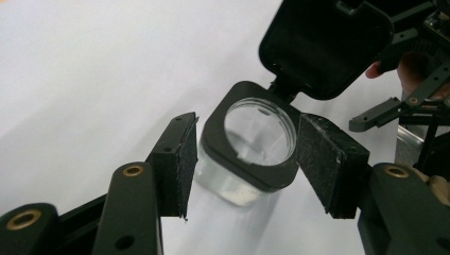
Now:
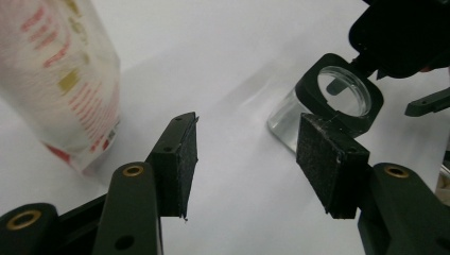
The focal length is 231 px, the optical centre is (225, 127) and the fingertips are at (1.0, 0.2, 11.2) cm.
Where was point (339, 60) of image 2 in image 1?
[253, 88]
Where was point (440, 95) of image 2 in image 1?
[382, 108]
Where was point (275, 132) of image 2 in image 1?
[201, 180]
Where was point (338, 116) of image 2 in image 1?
[254, 171]
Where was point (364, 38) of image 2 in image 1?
[278, 57]
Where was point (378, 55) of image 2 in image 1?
[298, 74]
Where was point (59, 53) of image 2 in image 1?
out of view
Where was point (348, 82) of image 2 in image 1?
[270, 112]
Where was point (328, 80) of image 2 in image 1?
[247, 113]
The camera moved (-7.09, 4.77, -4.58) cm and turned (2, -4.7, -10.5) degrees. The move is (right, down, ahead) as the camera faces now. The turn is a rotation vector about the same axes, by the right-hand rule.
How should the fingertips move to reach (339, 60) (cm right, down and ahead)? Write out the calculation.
Same point in image 1: (253, 88)
Lens distortion: small
Corrected for the turn = (253, 88) rotated by (-2, 4.7, 10.5) degrees = (278, 103)
Disparity in x = 278 − 339 = -61 px
Pixels from centre = 278 − 225 = 53 px
Depth = (focal length × move right − pixels from centre × move ahead) / disparity = (231 × (-7.09) − 53 × (-4.58)) / (-61) = (-1637.79 − (-242.74)) / (-61) = -1395.05 / (-61) = 22.9 cm
Right of the camera = (x − centre x) × depth / focal length = (339 − 225) × 22.9 / 231 = 11.3 cm
Down from the camera = (y − centre y) × depth / focal length = (60 − 127) × 22.9 / 231 = -6.6 cm
From the fingertips = (right, down, depth) − fingertips = (11.3, -6.6, 22.9) − (1.0, 0.2, 11.2) = (10.3, -6.8, 11.7) cm
Between the fingers? no
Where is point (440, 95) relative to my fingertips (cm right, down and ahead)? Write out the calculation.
Same point in image 1: (382, 108)
Lens distortion: small
Corrected for the turn = (382, 108) rotated by (-2, 4.7, 10.5) degrees = (411, 148)
Disparity in y = 148 − 95 = 53 px
Pixels from centre = 148 − 127 = 21 px
Depth = (focal length × move down − pixels from centre × move ahead) / disparity = (231 × 4.77 − 21 × (-4.58)) / 53 = (1101.87 − (-96.18)) / 53 = 1198.05 / 53 = 22.6 cm
Right of the camera ≈ 21.3 cm
Down from the camera ≈ -3.2 cm
From the fingertips = (right, down, depth) − fingertips = (21.3, -3.2, 22.6) − (1.0, 0.2, 11.2) = (20.3, -3.4, 11.4) cm
Between the fingers? no
